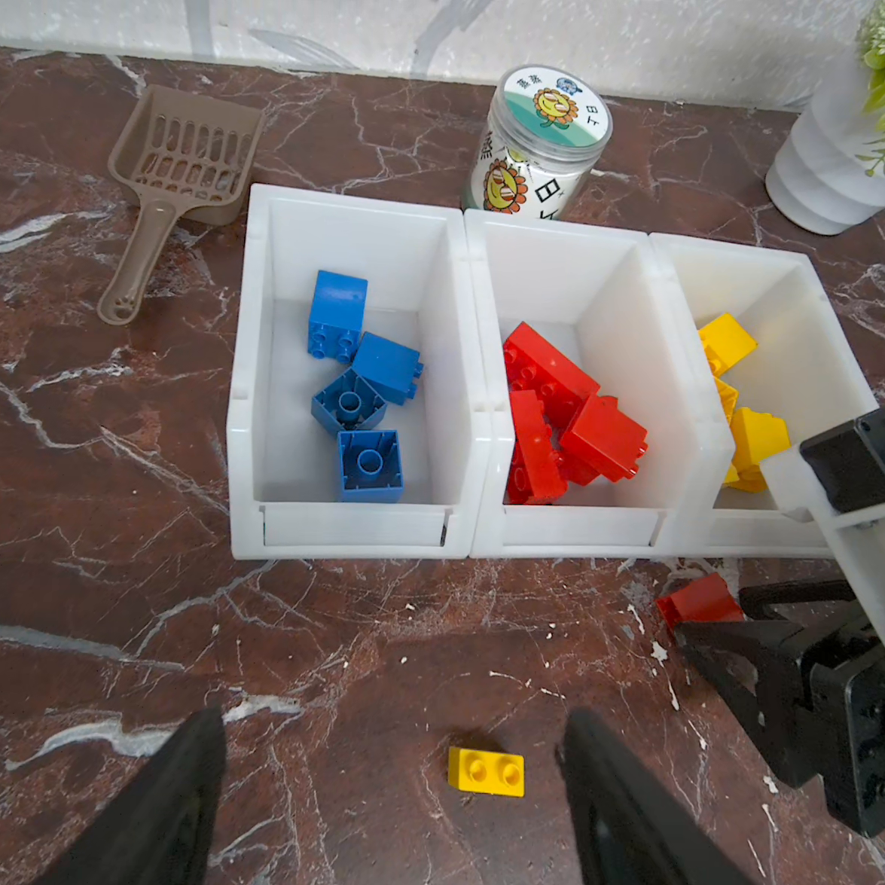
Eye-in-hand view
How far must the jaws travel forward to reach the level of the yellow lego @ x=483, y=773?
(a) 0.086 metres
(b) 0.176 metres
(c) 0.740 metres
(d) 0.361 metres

a

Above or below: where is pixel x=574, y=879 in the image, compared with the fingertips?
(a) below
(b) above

a

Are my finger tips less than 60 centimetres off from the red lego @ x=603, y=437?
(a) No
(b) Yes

b

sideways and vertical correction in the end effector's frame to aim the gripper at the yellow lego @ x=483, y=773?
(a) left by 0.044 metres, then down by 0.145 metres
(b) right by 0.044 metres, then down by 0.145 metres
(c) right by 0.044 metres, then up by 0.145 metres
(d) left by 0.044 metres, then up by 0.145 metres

b

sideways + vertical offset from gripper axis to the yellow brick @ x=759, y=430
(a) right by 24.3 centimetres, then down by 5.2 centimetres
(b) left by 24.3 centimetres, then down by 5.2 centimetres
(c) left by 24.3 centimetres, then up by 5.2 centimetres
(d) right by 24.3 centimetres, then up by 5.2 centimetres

a

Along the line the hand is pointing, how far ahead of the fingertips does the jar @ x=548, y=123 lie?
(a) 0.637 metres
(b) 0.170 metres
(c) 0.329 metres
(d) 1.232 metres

c

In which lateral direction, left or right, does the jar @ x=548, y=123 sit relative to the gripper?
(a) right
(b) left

a

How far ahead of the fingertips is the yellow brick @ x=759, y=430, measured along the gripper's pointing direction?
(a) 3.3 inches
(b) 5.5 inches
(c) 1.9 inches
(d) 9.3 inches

d

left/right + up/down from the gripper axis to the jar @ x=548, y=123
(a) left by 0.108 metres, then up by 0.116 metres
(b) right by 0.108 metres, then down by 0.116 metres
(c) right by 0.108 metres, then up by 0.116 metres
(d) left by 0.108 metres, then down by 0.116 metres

c

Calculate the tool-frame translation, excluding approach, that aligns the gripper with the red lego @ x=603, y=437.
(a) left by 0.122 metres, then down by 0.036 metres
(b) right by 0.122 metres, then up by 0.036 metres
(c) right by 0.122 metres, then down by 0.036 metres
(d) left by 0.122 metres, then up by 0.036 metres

c

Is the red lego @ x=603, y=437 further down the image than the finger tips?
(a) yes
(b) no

b

